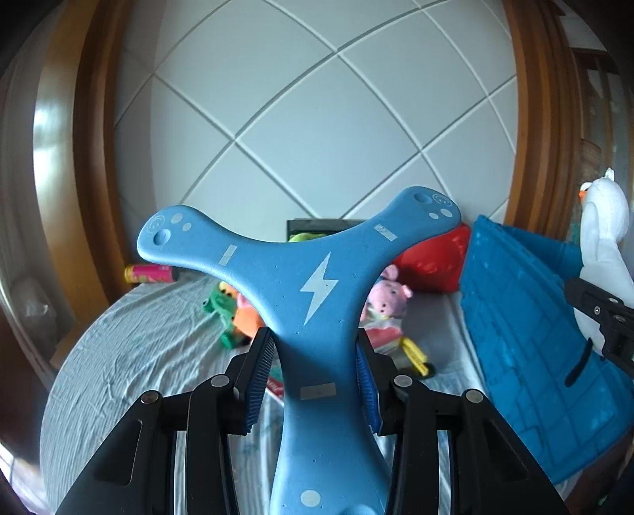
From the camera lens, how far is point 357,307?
115 millimetres

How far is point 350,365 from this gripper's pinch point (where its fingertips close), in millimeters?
36

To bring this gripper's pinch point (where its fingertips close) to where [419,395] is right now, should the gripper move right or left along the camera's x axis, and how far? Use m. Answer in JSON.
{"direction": "right", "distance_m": 0.034}

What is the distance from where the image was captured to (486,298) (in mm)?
407

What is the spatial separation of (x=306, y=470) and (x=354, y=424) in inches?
1.09

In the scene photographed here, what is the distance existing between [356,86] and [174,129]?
57.0 cm

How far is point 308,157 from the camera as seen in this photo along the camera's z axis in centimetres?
67.6

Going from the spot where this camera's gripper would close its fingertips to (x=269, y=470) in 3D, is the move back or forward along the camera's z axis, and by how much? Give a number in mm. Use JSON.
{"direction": "forward", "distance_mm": 146}

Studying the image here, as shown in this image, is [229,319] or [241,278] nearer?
[241,278]

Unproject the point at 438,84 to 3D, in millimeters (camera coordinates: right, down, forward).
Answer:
(423, -621, 558)

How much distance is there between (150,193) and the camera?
66.6cm

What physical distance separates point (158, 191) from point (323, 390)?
0.835 m

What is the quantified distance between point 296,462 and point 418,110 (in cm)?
86.8

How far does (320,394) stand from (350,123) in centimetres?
73.6

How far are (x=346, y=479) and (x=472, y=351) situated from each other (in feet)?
1.862

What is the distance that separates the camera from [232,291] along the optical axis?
554mm

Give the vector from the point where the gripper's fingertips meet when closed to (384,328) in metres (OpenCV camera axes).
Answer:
(0.142, 0.080, 0.329)

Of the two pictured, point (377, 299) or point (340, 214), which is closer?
point (377, 299)

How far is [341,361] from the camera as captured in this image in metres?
0.100

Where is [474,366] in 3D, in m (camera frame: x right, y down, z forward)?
(0.372, 0.220, 0.441)

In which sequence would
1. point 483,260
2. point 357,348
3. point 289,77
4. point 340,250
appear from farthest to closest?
1. point 289,77
2. point 483,260
3. point 340,250
4. point 357,348

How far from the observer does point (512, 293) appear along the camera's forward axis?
31.5cm

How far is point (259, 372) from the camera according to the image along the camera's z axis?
86 millimetres

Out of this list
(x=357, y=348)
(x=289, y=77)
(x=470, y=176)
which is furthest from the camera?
(x=470, y=176)

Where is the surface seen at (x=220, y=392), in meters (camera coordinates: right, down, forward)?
(-0.029, 0.039, 0.067)

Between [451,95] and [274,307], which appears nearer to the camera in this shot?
[274,307]

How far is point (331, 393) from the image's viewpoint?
0.092 metres
